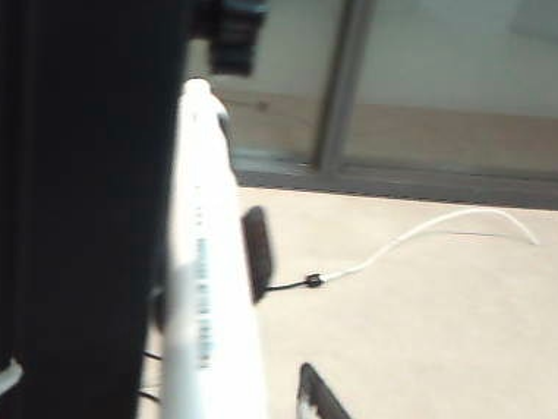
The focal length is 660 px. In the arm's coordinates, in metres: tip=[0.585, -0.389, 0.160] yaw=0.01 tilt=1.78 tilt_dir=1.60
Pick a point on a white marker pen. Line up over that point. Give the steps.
White marker pen: pixel (210, 321)
Spot straight below the gripper: (146, 372)
Offset right in the image: about 0.008 m
Offset up in the image: about 0.005 m
Image right, in the arm's axes = (cos(yaw), sin(yaw)) = (cos(0.01), sin(0.01)) = (1.000, 0.010)
Image up, in the arm's axes = (-sin(yaw), cos(yaw)) = (-0.010, 1.000)
Move = offset right * image right + offset up * image up = 0.008 * (1.000, 0.010) + 0.005 * (-0.010, 1.000) = (0.008, 0.005) m
Target = tip + move = (0.585, -0.389) + (0.008, 0.005) = (0.593, -0.384) m
Length of the move = sqrt(0.008^2 + 0.005^2) = 0.009 m
Lined up to begin with (within 0.02 m)? 0.009 < 0.02, so yes
